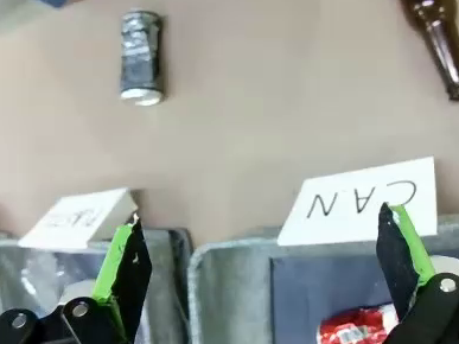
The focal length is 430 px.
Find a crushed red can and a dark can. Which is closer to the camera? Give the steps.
Crushed red can: at (351, 336), depth ~ 35.4 cm
Dark can: at (142, 26), depth ~ 51.1 cm
Compare the depths: 35.4 < 51.1
Closer: crushed red can
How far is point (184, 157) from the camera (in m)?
0.512
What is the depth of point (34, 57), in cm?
66.7
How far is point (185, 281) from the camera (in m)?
0.469
